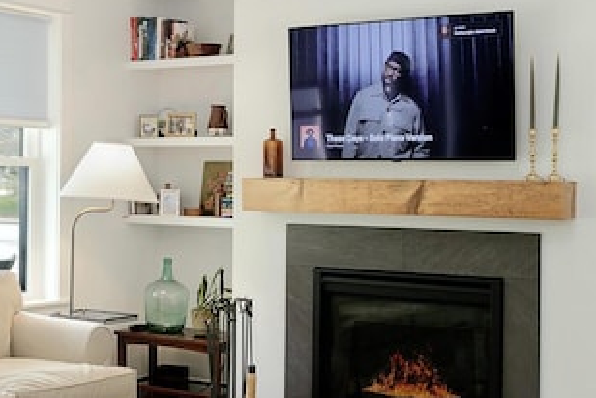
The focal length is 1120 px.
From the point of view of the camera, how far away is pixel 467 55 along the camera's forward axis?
191 inches

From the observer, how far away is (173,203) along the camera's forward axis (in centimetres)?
633

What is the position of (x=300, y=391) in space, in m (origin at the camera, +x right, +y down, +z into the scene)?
(0.01, 0.92, 5.32)

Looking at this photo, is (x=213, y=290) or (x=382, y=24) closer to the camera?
(x=382, y=24)

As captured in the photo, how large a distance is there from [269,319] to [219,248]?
104 centimetres

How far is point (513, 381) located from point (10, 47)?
3.05 m

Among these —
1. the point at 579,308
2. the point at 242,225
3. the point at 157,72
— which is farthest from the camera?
the point at 157,72

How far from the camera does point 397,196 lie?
16.4 feet

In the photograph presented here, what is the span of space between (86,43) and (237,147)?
121 cm

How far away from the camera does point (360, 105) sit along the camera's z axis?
5.12 meters

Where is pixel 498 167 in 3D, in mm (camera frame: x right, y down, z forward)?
(851, -133, 4900)

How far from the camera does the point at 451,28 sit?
16.0 feet

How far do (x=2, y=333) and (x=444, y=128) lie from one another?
2262 mm

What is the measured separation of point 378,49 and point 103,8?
1954mm

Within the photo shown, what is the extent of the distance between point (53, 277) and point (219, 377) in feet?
3.78

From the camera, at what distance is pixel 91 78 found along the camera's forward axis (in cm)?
623

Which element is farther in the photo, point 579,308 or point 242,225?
point 242,225

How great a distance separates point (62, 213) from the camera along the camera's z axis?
6.02 meters

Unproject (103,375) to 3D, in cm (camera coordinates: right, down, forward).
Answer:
(-85, 77, 482)

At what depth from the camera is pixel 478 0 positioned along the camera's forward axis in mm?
4937

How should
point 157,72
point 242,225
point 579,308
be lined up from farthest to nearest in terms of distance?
1. point 157,72
2. point 242,225
3. point 579,308

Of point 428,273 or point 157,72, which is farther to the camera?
point 157,72

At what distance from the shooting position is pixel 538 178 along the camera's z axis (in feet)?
15.5
